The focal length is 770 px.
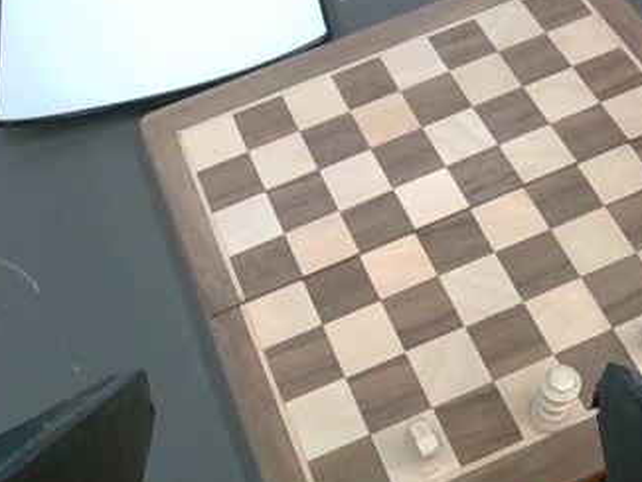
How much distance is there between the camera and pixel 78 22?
0.527 meters

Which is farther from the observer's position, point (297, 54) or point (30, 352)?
point (297, 54)

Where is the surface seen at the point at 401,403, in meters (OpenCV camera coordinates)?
(0.037, 0.074, 0.347)

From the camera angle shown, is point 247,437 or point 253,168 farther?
point 253,168

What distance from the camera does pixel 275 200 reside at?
0.416 meters

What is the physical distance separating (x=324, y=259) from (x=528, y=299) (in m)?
0.103

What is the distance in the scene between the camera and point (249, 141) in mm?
440

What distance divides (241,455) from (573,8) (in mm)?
314

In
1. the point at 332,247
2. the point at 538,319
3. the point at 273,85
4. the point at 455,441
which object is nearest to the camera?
the point at 455,441

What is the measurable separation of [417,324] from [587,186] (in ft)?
0.377

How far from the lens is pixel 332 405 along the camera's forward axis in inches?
13.84

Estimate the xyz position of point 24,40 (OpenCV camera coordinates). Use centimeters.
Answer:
(-19.4, -13.1, 52.5)

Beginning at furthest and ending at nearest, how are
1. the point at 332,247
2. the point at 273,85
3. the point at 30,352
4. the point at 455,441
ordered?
the point at 273,85, the point at 30,352, the point at 332,247, the point at 455,441

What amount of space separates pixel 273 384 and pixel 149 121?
0.611 feet

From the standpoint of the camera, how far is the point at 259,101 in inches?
17.90

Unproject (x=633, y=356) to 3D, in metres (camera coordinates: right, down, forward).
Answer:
(0.142, 0.052, 0.341)

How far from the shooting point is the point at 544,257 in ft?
1.222

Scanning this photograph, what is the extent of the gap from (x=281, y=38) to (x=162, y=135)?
0.319 ft

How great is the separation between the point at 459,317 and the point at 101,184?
23.5 cm

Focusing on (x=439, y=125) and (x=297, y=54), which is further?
(x=297, y=54)

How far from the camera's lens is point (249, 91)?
0.460m

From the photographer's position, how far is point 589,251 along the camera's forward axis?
370mm

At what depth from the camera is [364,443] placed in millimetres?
340
